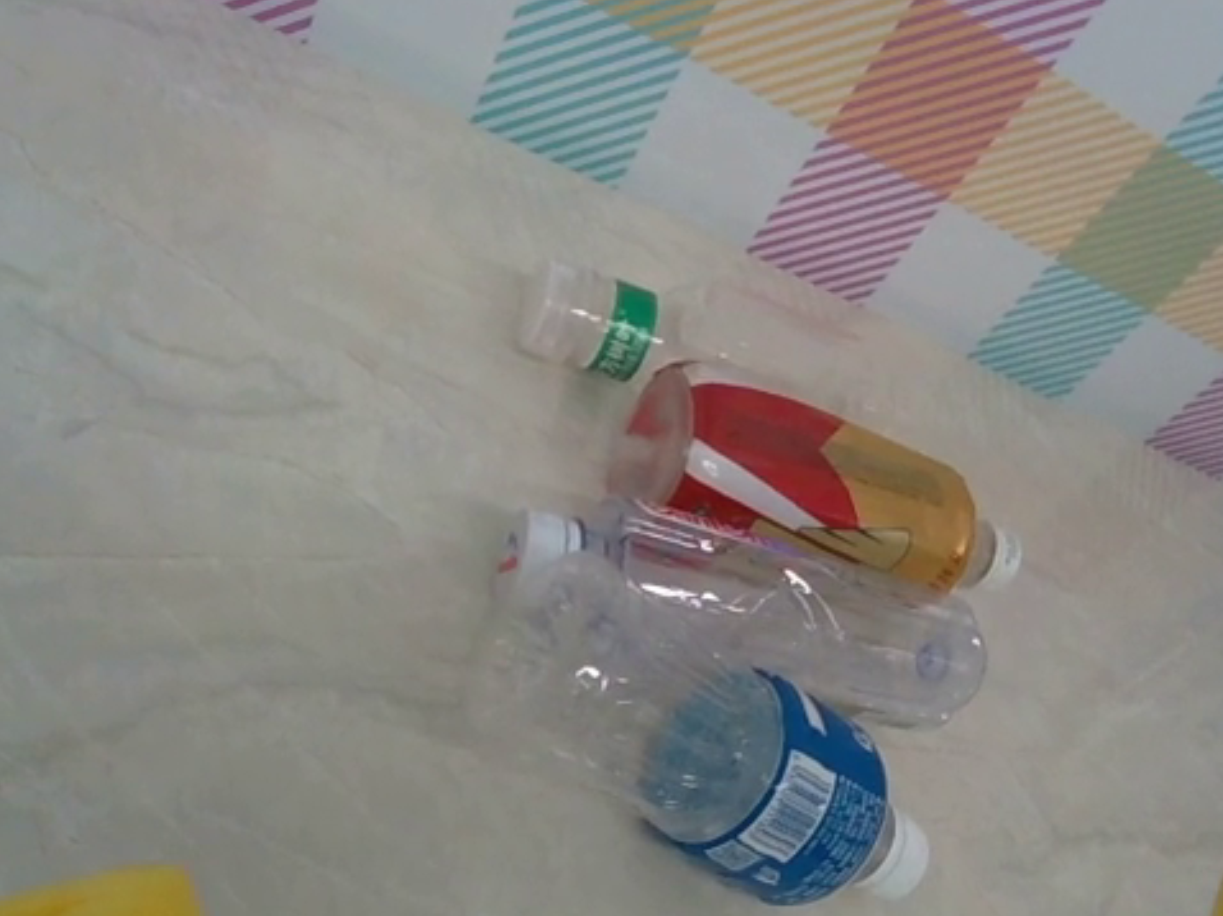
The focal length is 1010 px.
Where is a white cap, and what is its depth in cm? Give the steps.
Position in the image: (901, 868)
Opposite edges: (884, 896), (914, 822)
Size in pixels = √((914 - 884)² + (896 - 822)²) = 80 px
True size ≈ 2.6 cm
Distance = focal length · true size / size in pixels = 1010 · 2.6 / 80 = 32.8 cm
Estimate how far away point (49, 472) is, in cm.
28.9
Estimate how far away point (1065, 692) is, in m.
0.484
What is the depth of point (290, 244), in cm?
39.9
